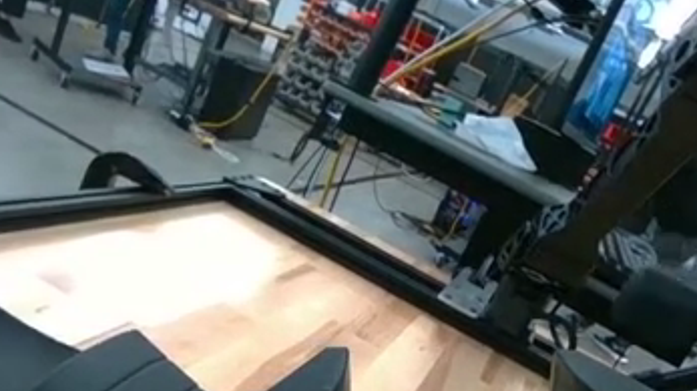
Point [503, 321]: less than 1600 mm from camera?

Yep.

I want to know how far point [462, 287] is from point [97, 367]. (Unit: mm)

562 mm.

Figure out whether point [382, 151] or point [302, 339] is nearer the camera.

Point [302, 339].

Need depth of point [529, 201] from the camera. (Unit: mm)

1007 mm.

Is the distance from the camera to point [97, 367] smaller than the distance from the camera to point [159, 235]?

Yep.

